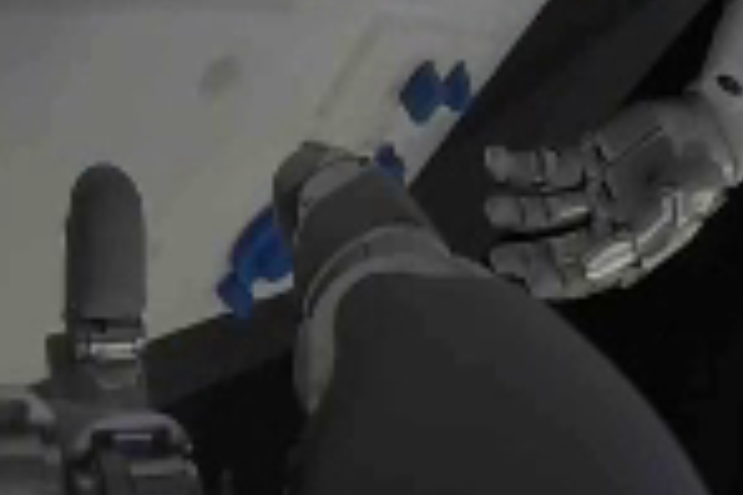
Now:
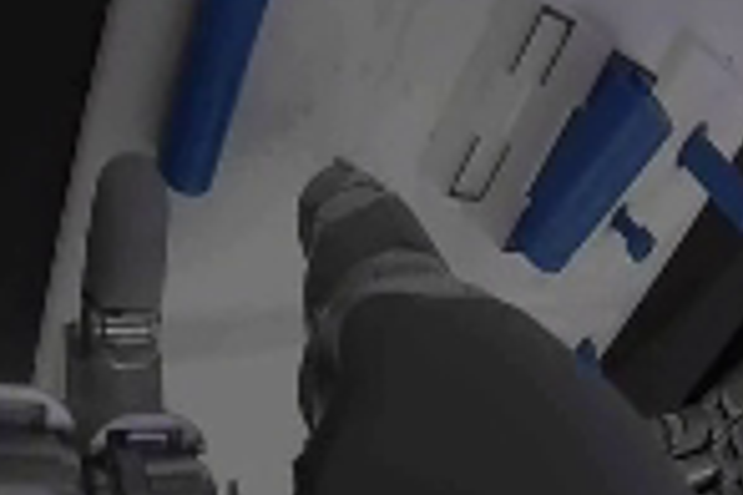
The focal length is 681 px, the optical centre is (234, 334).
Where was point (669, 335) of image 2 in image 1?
[548, 86]
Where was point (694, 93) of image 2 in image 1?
out of view
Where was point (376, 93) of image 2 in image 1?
out of view
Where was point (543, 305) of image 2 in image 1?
[411, 11]
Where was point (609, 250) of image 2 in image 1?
out of view
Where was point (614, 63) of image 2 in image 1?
out of view
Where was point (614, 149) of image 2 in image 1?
out of view
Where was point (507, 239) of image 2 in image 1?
out of view
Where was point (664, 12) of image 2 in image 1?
out of view
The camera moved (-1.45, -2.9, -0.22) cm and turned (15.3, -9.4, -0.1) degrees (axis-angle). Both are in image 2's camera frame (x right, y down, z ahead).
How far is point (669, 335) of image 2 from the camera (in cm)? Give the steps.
In image 1: (548, 86)
Lens distortion: too large to triangulate
Depth by eye ~ 49.0 cm
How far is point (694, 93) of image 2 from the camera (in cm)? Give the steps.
In image 1: out of view, so can't triangulate
Depth by eye ~ 25.6 cm
